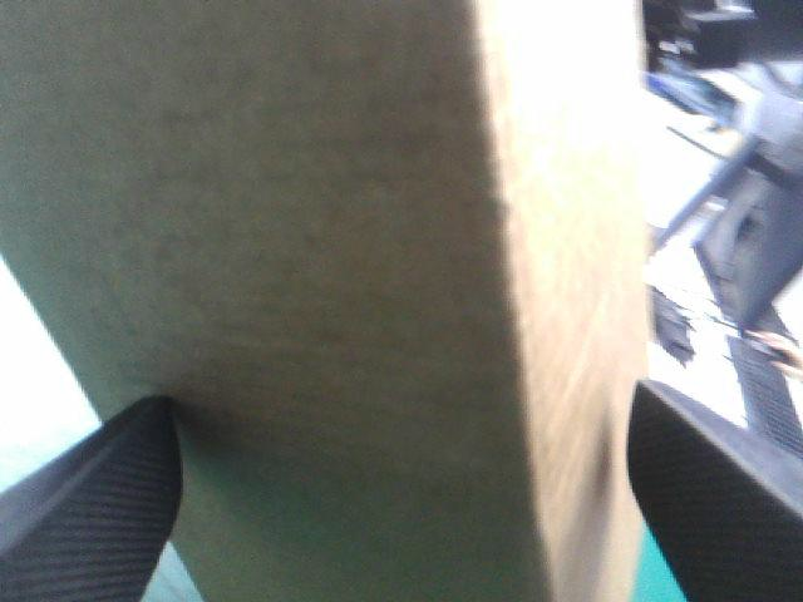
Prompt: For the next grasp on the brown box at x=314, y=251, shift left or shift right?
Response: Left

